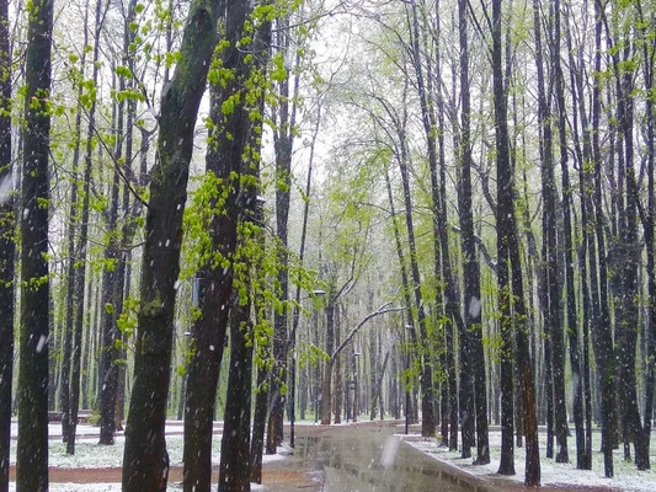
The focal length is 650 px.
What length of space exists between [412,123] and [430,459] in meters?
15.2

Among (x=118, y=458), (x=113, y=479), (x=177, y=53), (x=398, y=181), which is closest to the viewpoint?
(x=177, y=53)

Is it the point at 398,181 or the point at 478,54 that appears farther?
the point at 398,181

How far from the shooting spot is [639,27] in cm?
1577

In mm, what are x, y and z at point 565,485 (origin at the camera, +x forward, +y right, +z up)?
(16188, 5961, -6006)

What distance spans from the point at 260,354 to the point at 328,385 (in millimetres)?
32567

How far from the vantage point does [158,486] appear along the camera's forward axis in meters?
5.82

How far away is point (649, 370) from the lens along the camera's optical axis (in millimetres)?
25601

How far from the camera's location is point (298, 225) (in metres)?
44.6

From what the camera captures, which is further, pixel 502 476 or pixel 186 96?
pixel 502 476

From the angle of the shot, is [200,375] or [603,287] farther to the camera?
[603,287]

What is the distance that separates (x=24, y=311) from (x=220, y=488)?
4.08 m

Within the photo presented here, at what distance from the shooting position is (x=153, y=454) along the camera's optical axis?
5.81m

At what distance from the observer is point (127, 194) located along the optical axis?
2392 cm

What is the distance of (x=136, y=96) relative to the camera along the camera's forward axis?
576cm

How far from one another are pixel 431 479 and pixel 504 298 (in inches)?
206

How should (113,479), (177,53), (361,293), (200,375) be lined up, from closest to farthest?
1. (177,53)
2. (200,375)
3. (113,479)
4. (361,293)

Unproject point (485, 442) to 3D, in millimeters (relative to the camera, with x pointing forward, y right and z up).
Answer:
(20059, 4893, -6095)

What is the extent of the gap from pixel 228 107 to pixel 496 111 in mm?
12420

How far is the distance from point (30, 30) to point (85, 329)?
4186 cm

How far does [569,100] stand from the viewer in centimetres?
2816

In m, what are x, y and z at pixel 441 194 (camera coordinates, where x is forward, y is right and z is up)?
(24.49, 4.29, 1.94)

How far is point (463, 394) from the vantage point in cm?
2309
